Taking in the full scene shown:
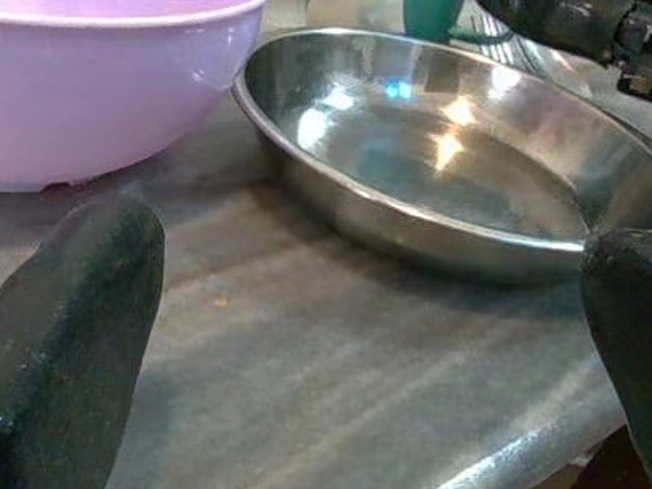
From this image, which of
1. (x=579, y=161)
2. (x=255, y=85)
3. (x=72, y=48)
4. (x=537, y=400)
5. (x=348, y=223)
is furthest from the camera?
(x=579, y=161)

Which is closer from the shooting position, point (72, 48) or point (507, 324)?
point (72, 48)

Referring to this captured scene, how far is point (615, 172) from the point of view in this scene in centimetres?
24.6

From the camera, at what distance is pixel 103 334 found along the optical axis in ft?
0.240

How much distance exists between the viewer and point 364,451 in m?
0.135

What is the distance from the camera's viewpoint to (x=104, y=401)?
76 mm

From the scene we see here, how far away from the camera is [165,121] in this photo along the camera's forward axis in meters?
0.160

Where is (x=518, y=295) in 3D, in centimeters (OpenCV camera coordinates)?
(5.6, 1.5, 19.1)

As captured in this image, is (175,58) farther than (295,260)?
No

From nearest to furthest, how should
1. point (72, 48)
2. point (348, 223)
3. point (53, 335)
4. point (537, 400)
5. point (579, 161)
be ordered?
point (53, 335), point (72, 48), point (537, 400), point (348, 223), point (579, 161)

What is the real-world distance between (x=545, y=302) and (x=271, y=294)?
83 millimetres

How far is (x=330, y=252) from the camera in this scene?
0.188 m

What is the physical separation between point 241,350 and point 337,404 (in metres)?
0.025

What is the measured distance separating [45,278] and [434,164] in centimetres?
19.3

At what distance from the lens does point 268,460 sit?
5.03 inches

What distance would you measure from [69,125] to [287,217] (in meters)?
0.072

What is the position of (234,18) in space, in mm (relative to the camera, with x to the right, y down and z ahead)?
(-22, -53, 151)

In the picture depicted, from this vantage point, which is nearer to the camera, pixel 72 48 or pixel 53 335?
pixel 53 335

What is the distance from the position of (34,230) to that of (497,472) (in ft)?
0.410

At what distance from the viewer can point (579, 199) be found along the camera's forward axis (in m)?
0.246

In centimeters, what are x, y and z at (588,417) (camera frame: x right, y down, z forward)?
(6.4, 4.2, 16.0)

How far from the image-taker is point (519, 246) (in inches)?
6.64

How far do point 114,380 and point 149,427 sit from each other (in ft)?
0.169
